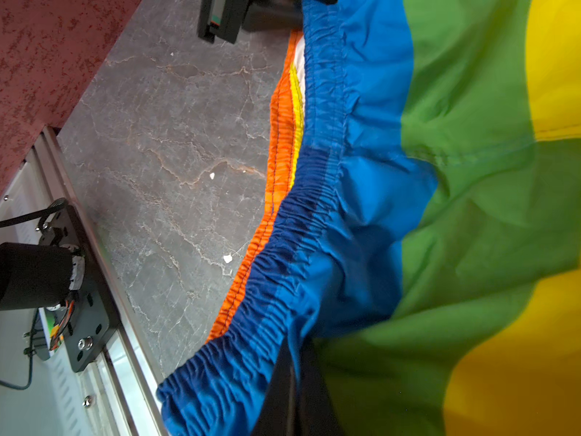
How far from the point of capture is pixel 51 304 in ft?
0.888

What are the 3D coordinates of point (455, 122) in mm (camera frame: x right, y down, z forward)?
(88, -48, 128)

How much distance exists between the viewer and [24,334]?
1.054ft

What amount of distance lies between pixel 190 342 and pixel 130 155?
0.228 meters

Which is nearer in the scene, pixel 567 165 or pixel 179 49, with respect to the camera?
pixel 567 165

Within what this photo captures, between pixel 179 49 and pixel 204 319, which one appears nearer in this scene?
pixel 204 319

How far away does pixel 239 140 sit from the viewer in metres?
0.235

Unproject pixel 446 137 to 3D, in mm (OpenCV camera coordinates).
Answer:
(85, -41, 132)

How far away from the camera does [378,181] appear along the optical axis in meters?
0.131

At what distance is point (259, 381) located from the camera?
0.321ft

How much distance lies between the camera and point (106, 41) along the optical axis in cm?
43.0

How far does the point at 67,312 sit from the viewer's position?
0.274 metres

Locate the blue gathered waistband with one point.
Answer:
[288,245]

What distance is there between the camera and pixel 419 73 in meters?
0.125

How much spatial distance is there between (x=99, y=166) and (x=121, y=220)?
0.334 ft

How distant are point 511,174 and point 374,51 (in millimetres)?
93

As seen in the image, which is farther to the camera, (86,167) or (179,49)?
(86,167)

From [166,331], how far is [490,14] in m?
0.303
